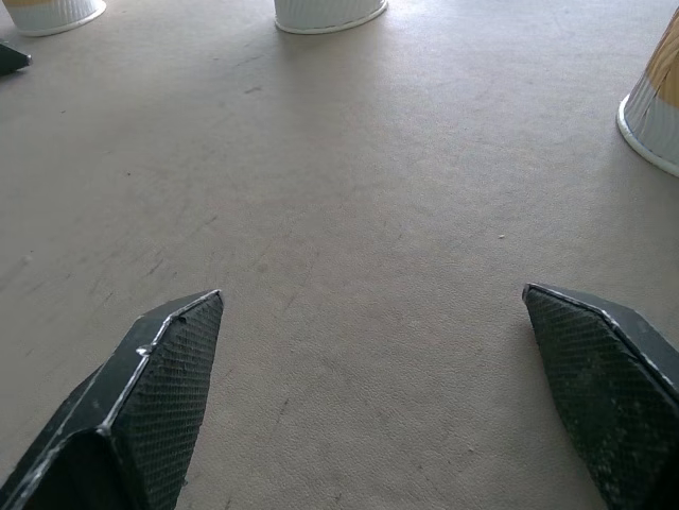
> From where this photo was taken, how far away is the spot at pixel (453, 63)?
18.7 cm
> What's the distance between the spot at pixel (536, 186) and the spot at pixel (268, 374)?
9.8 cm
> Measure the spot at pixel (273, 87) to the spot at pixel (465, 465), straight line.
17.5 cm
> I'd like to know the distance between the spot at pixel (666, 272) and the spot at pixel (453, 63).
12.6 cm
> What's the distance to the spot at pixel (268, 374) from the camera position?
10.4 cm
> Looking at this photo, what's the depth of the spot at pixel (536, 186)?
13.1 cm
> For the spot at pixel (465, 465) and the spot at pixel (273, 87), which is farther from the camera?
The spot at pixel (273, 87)
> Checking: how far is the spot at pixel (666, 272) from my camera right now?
10.5 cm
